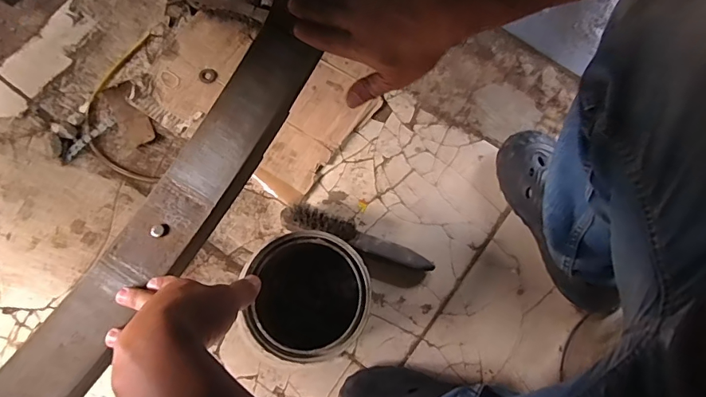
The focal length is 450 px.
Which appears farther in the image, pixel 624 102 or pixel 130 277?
pixel 130 277

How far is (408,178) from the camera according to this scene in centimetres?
71.6

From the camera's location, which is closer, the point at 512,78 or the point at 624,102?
the point at 624,102

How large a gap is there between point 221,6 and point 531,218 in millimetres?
603

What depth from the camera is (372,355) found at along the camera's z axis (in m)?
0.64

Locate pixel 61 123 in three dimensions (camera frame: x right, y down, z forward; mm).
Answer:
(-465, -120, 711)

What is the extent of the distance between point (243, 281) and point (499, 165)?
0.47m

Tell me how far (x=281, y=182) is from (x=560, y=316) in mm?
462

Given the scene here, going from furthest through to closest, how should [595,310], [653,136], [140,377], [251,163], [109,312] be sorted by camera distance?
[595,310] > [251,163] > [109,312] > [653,136] > [140,377]

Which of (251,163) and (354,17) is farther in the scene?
(251,163)

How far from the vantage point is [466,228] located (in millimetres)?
690

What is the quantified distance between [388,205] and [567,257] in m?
0.27

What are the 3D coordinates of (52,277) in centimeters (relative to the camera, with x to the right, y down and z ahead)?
(-44.8, 11.7, 66.4)

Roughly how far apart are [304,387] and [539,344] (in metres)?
0.34

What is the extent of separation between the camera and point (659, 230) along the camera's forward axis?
1.239ft

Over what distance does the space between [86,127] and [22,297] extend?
27.3cm

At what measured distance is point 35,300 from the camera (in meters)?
0.66

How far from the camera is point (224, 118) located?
1.511 ft

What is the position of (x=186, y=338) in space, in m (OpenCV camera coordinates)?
(-0.100, 0.084, 0.268)

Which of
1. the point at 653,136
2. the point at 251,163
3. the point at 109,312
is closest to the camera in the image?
the point at 653,136

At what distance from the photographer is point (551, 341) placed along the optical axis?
2.106ft

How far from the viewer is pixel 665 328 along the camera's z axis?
38.6 cm

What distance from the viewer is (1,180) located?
27.29 inches
